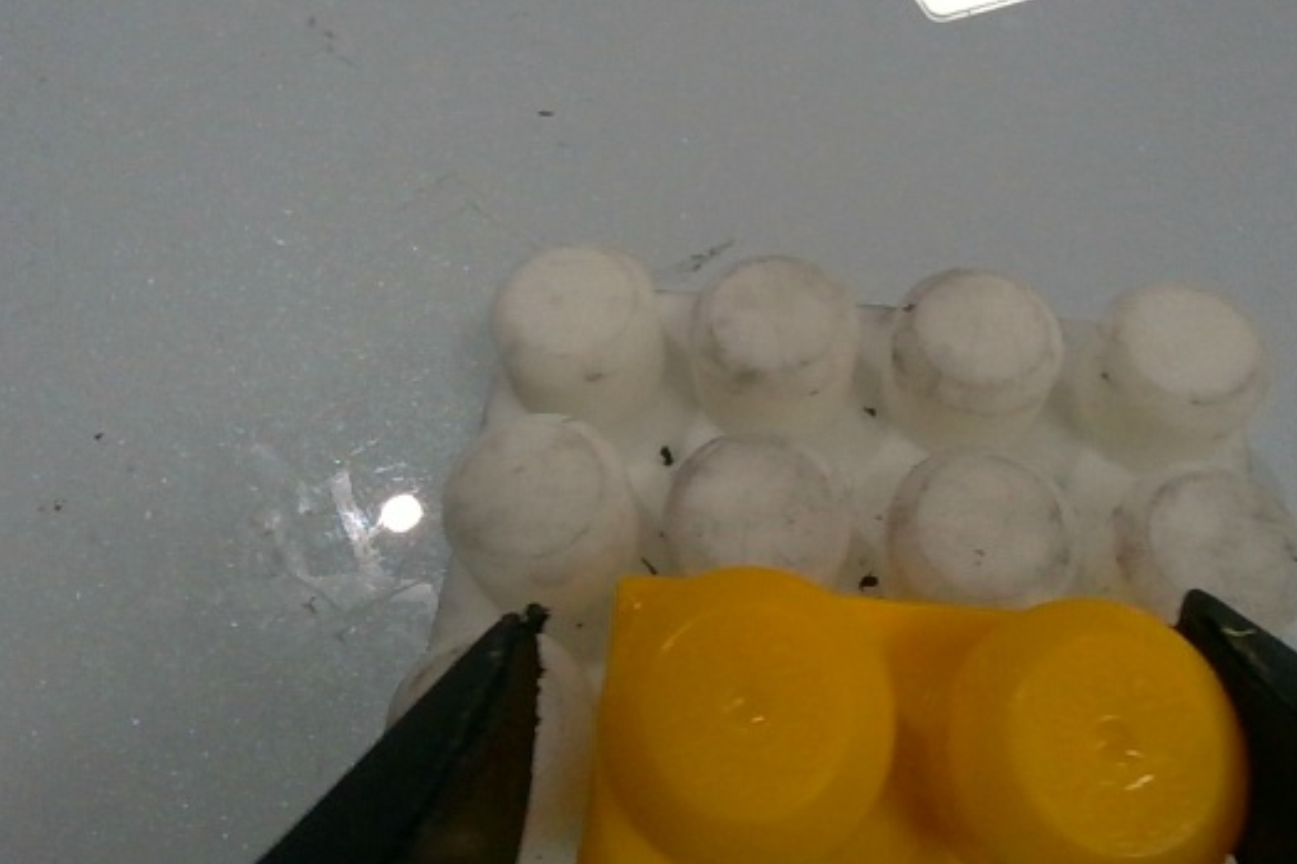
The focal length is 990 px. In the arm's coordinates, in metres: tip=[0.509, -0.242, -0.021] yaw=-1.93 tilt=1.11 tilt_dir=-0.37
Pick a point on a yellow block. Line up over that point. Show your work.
Yellow block: pixel (912, 748)
Where the gripper would land: (826, 601)
Error right in the picture ≈ 0.007 m
Error up in the picture ≈ -0.016 m
Picture right, in the arm's axes = (cos(yaw), sin(yaw)) = (cos(-1.93), sin(-1.93)) = (-0.352, -0.936)
Picture up, in the arm's axes = (-sin(yaw), cos(yaw)) = (0.936, -0.352)
Move = error right × picture right + error up × picture up = 0.007 × (-0.352, -0.936) + (-0.016) × (0.936, -0.352) = (-0.017, -0.001) m
Goal = tip + move = (0.509, -0.242) + (-0.017, -0.001) = (0.492, -0.243) m
Length of the move = √((-0.017)² + (-0.001)²) = 0.017 m
Lined up already (within 0.02 m)? 0.017 < 0.02, so yes
